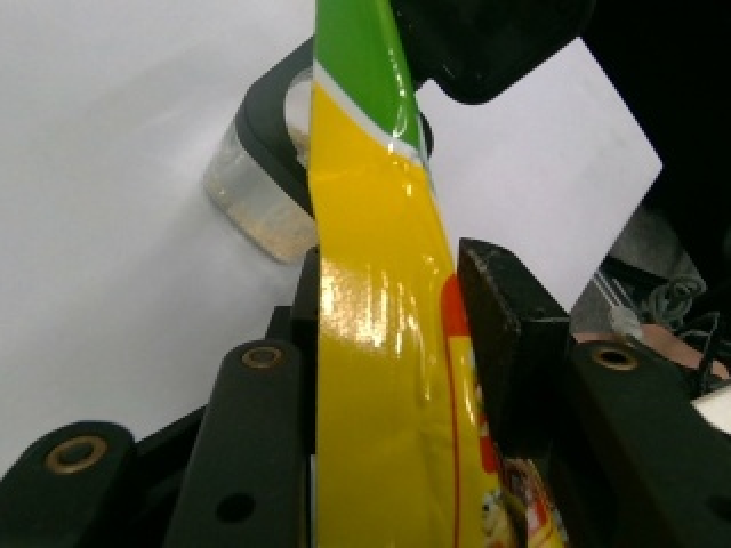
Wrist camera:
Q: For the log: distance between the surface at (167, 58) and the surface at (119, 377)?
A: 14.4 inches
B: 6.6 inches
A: B
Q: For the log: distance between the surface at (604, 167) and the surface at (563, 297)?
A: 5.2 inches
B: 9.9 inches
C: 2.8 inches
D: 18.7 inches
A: A
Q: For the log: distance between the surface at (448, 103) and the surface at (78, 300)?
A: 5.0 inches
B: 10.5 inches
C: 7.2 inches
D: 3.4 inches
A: B
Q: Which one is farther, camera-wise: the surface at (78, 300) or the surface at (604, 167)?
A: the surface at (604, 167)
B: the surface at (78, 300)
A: A
